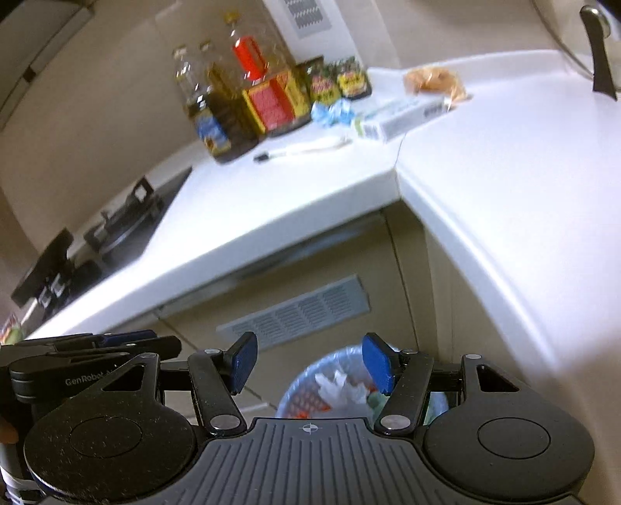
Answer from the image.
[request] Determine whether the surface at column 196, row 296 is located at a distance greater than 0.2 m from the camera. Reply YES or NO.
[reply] YES
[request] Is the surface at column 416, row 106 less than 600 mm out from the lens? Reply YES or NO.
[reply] YES
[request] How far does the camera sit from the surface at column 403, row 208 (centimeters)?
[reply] 33.2 cm
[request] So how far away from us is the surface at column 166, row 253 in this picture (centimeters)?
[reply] 36.4 cm
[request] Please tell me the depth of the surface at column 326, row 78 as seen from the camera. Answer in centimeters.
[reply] 51.9 cm
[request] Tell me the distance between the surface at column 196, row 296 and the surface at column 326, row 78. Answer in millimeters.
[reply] 501 mm
